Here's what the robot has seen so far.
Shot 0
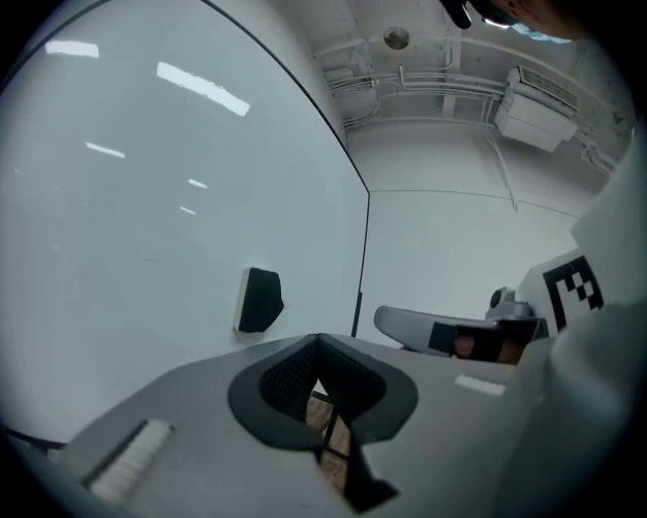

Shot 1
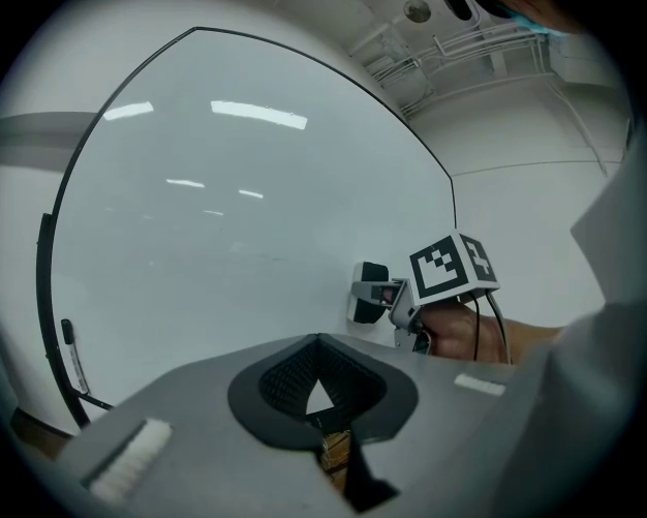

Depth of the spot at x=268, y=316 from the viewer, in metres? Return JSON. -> {"result_m": 0.212}
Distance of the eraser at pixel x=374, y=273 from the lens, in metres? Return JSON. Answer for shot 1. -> {"result_m": 0.279}
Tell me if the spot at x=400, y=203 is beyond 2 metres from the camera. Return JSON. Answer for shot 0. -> {"result": false}
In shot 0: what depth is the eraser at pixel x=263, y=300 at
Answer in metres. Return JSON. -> {"result_m": 0.263}
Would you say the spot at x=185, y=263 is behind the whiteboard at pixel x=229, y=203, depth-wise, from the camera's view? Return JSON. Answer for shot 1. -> {"result": false}
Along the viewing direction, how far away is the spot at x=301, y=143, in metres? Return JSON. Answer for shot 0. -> {"result_m": 0.360}
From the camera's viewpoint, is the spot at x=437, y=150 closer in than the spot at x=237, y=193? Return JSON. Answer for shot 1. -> {"result": false}
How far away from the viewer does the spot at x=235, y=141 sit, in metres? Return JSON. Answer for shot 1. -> {"result_m": 0.186}
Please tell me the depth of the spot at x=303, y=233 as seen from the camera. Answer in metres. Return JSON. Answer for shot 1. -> {"result_m": 0.242}
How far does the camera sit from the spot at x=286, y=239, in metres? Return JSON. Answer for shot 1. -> {"result_m": 0.228}
